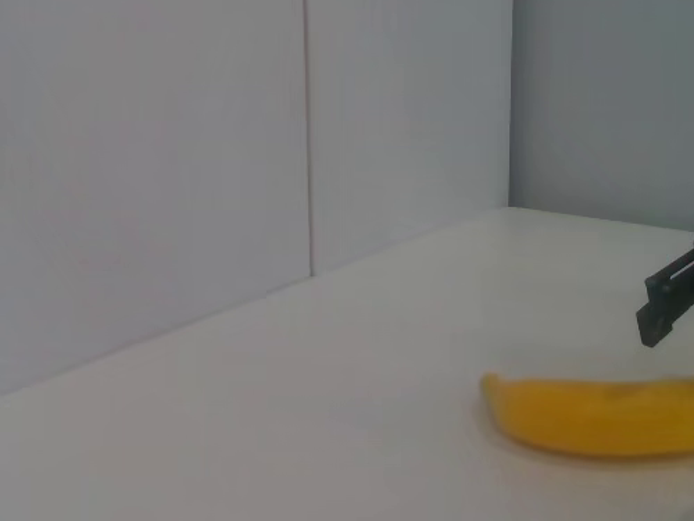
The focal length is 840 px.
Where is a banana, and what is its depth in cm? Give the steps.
Location: (625, 417)
Edges: (646, 383), (646, 458)
Size in pixels = 458 - 383 = 75 px
Physical size: about 4.0 cm
Distance from the camera = focal length * physical size / size in pixels = 840 * 4.0 / 75 = 44.8 cm
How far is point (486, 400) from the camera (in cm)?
48.7
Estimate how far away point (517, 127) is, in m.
1.02
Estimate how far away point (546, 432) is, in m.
0.44
